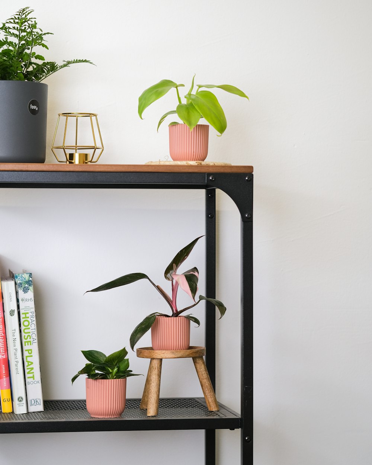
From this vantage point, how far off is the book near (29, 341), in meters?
About 1.365 m.
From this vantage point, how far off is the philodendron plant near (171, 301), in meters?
About 1.392 m.
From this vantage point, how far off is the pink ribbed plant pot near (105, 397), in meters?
About 1.312 m.
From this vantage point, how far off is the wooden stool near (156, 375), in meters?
About 1.339 m.
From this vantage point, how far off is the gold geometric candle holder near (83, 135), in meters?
About 1.523 m.
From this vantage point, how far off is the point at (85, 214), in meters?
About 1.523 m.
